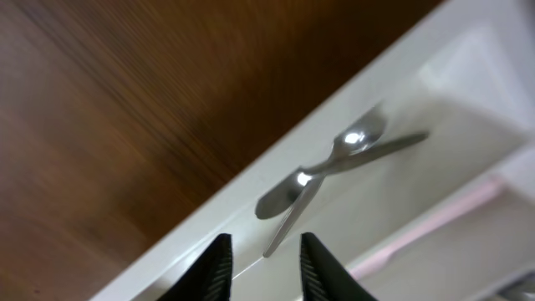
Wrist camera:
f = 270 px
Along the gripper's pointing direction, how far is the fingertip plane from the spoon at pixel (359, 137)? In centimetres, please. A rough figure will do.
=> 11cm more.
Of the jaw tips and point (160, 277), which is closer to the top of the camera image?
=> The jaw tips are nearer the top of the camera image than point (160, 277).
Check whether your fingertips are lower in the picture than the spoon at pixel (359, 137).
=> Yes.
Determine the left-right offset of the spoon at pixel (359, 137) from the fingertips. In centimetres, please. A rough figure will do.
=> Approximately 6cm to the right.
